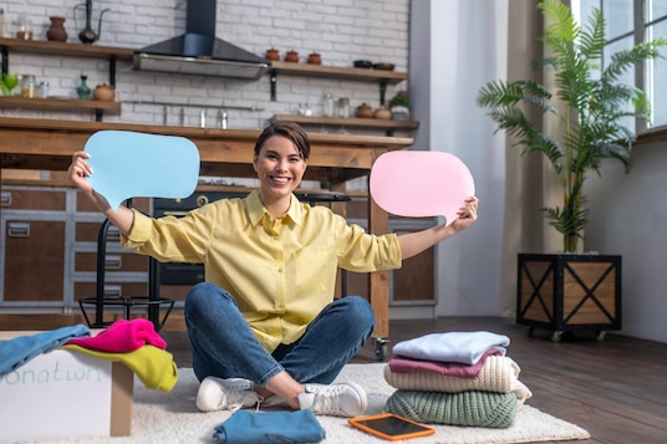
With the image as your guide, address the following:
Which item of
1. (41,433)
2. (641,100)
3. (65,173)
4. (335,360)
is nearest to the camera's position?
(41,433)

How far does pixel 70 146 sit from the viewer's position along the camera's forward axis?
255cm

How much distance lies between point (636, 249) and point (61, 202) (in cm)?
319

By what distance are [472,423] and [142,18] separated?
4074mm

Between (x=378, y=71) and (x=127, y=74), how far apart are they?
5.65 ft

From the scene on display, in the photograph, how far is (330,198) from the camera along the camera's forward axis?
293 cm

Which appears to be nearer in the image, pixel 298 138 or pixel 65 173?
pixel 298 138

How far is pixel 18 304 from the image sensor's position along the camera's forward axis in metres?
4.20

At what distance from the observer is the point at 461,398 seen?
1.69 meters

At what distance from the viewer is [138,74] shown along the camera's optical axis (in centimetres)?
495

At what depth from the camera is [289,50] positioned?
17.2ft

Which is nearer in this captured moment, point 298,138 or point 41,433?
point 41,433

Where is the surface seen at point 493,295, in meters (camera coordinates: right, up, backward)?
(1.11, -0.51, -5.15)

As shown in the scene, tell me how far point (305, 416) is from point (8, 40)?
3.86 metres

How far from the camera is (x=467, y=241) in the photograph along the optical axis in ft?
16.7

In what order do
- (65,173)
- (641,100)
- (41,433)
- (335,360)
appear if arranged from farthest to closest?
(65,173), (641,100), (335,360), (41,433)

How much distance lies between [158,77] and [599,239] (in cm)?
300

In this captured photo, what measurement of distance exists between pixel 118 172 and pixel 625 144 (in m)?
2.90

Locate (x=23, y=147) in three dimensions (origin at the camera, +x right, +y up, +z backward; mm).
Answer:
(-1057, 254, -2515)

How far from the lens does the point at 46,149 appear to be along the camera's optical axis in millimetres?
2527

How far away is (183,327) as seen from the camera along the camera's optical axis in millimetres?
2858

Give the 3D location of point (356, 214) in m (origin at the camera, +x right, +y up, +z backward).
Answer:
(0.15, 0.05, -4.68)
